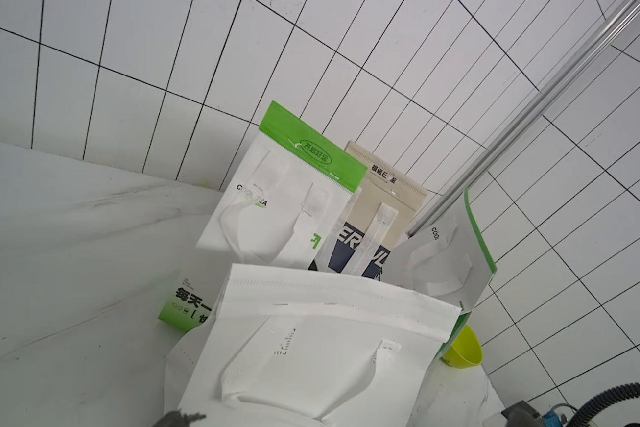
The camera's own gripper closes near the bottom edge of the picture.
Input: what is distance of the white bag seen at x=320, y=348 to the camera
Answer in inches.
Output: approx. 10.8in
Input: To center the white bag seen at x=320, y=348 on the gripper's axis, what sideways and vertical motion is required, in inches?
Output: left: 0.6in, down: 4.4in
